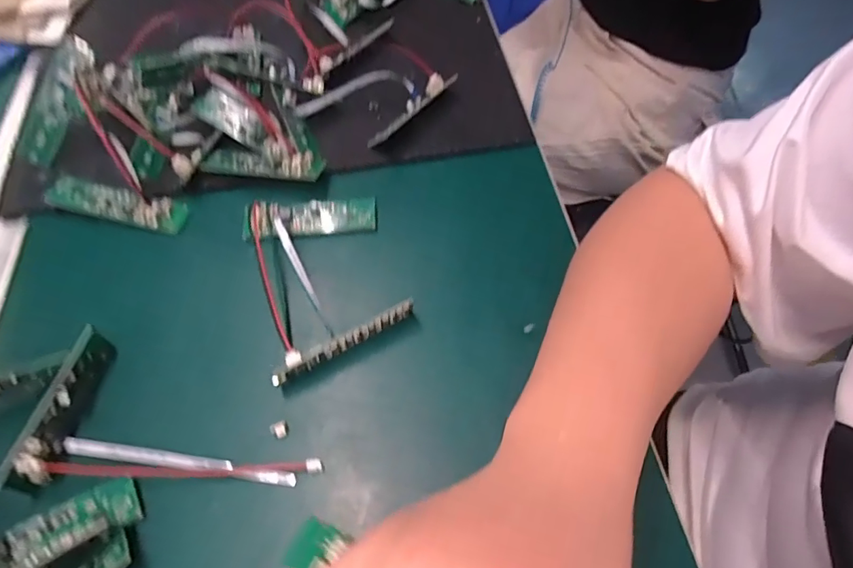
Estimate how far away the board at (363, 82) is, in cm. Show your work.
Opposite edges: (295, 113), (457, 75)
Actual size ~ 12.0 cm
Size in the image = sqrt((457 - 295)**2 + (113 - 75)**2) = 166 px
Focal length ~ 500 px
Distance = focal length * actual size / size in the image = 500 * 12.0 / 166 = 36.1 cm
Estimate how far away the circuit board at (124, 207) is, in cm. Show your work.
Opposite edges: (46, 189), (186, 220)
Actual size ~ 9.3 cm
Size in the image = sqrt((186 - 46)**2 + (220 - 189)**2) = 143 px
Distance = focal length * actual size / size in the image = 500 * 9.3 / 143 = 32.5 cm
